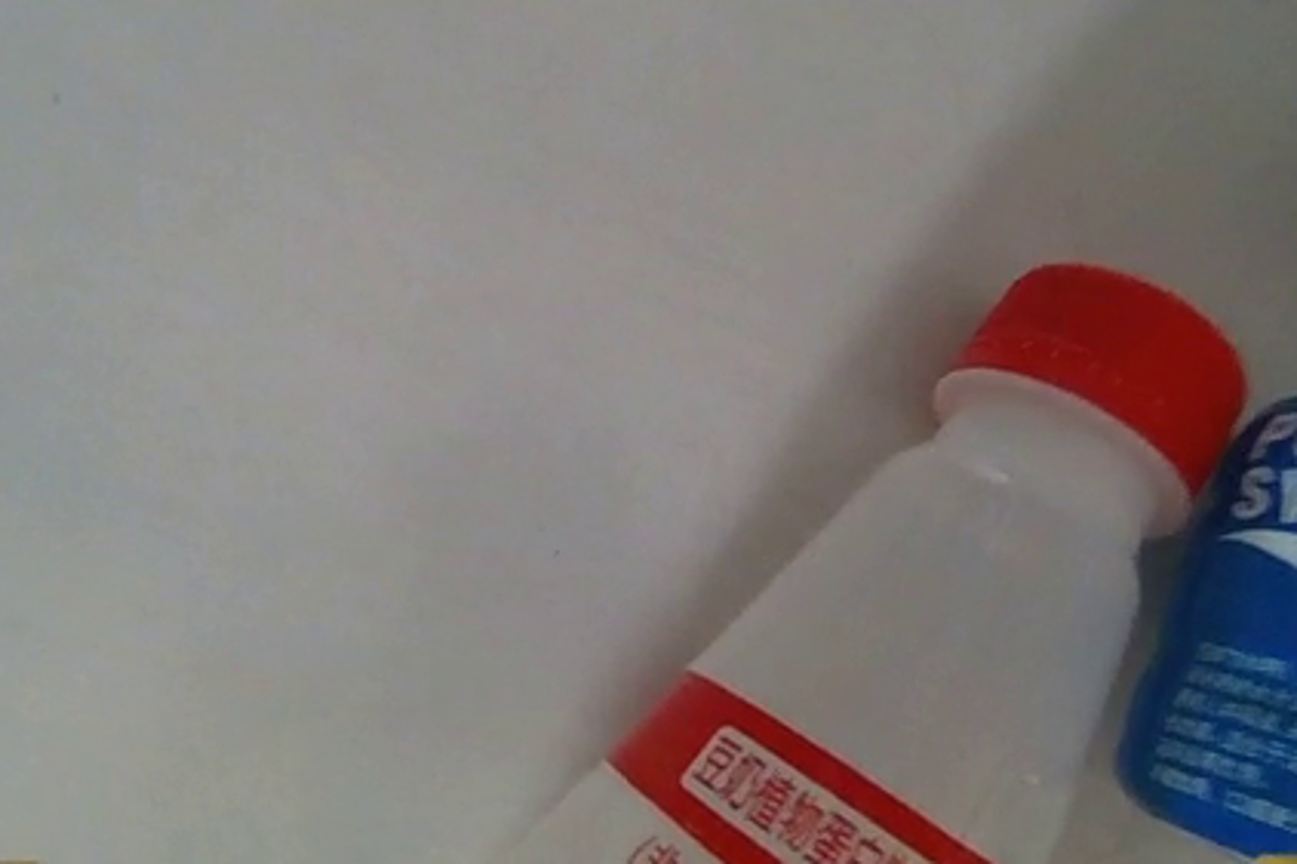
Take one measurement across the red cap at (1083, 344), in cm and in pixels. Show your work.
Real size ≈ 2.8 cm
Endpoints: (1000, 302), (1233, 420)
Size in the image = sqrt((1233 - 1000)^2 + (420 - 302)^2) = 261 px
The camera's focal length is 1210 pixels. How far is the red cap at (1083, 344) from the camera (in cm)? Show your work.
Distance = focal length * real size / size in the image = 1210 * 2.8 / 261 = 13.0 cm
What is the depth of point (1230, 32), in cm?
15.8
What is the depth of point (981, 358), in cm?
13.5
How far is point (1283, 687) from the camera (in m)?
0.112
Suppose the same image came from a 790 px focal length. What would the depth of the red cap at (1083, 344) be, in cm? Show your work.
Distance = focal length * real size / size in the image = 790 * 2.8 / 261 = 8.5 cm
